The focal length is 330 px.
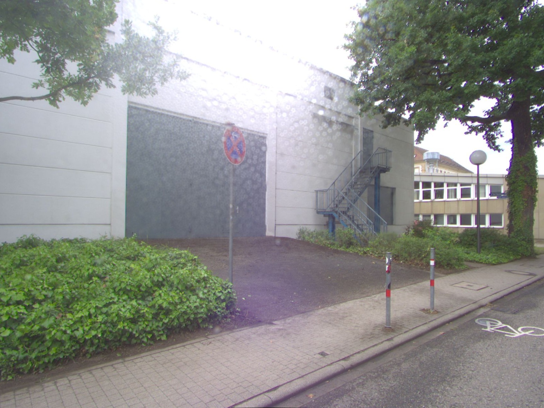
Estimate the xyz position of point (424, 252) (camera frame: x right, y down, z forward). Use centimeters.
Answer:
(462, 141, 1016)

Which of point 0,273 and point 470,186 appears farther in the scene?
point 470,186

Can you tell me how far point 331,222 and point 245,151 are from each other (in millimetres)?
10973

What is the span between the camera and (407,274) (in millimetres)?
8783

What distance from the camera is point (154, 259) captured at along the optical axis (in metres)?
5.66

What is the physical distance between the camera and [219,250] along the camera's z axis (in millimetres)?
9660

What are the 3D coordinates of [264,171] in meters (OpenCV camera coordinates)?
(-0.35, -1.34, 14.27)

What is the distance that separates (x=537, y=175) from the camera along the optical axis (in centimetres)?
1369

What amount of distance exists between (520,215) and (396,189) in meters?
7.91

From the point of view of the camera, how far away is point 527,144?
547 inches

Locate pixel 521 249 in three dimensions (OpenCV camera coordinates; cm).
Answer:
(992, 172, 1343)

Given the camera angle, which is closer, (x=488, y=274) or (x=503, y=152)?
(x=488, y=274)

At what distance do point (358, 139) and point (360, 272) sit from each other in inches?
456

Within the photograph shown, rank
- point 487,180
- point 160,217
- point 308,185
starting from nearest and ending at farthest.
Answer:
point 160,217 < point 308,185 < point 487,180

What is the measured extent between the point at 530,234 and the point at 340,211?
790 centimetres

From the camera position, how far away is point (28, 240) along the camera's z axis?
7.90 metres

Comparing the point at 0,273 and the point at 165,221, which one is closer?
the point at 0,273

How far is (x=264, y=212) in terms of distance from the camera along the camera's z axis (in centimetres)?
1421

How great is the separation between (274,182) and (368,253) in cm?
517

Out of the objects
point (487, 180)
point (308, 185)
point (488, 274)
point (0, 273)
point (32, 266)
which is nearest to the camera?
point (0, 273)

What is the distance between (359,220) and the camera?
15.1m

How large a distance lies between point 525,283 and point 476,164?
5205 millimetres

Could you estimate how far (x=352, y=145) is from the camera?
18432 mm
